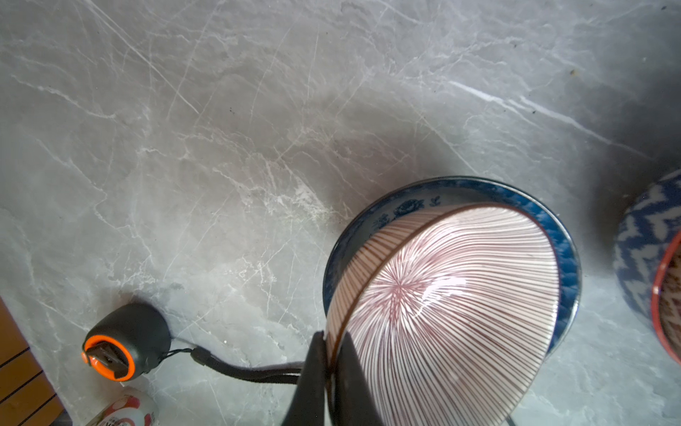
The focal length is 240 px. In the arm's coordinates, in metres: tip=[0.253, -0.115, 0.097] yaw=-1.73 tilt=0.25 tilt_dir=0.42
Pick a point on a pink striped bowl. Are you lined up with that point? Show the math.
Pink striped bowl: pixel (460, 302)
Where the gripper would land: (345, 249)
Error right in the picture ≈ 0.065 m
Error up in the picture ≈ -0.006 m
Picture right, in the arm's axes = (cos(yaw), sin(yaw)) = (cos(-1.73), sin(-1.73)) = (-0.159, -0.987)
Picture up, in the arm's axes = (-sin(yaw), cos(yaw)) = (0.987, -0.159)
Move = error right * picture right + error up * picture up = 0.065 * (-0.159, -0.987) + (-0.006) * (0.987, -0.159) = (-0.016, -0.063) m
Target = tip + move = (0.253, -0.115) + (-0.016, -0.063) = (0.237, -0.178) m
Distance to move = sqrt((-0.016)^2 + (-0.063)^2) = 0.065 m
Lined up (within 0.02 m)? 0.065 >= 0.02, so no
